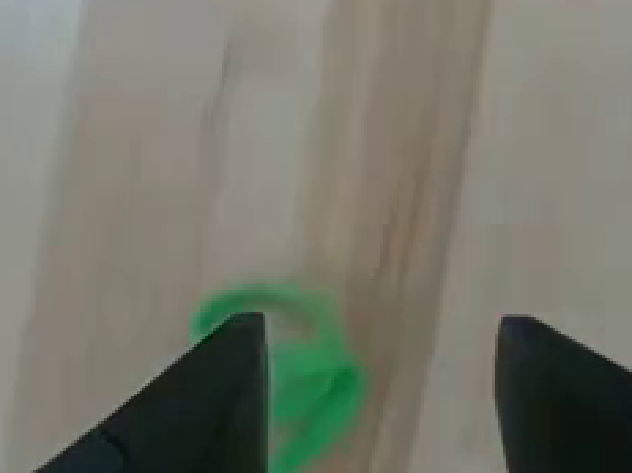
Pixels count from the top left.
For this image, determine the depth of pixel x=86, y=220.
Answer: 15.2cm
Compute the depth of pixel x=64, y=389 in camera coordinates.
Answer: 15.4cm
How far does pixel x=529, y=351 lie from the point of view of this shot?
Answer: 9.6cm
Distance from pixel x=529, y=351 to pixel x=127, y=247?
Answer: 8.2cm
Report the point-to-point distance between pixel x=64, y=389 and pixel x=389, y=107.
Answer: 7.9cm
